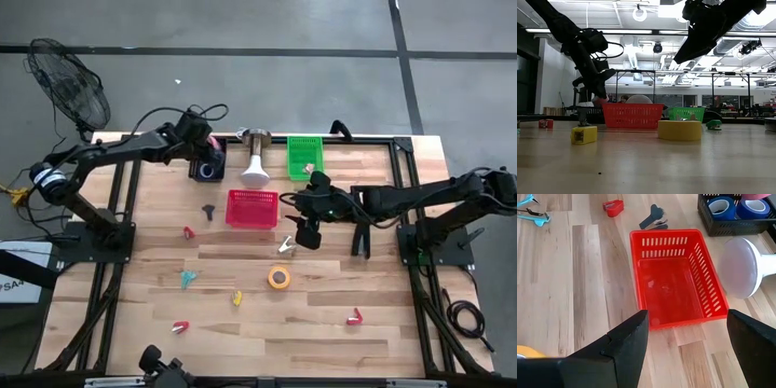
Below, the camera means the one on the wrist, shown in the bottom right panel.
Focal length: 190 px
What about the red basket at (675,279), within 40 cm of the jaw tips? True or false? true
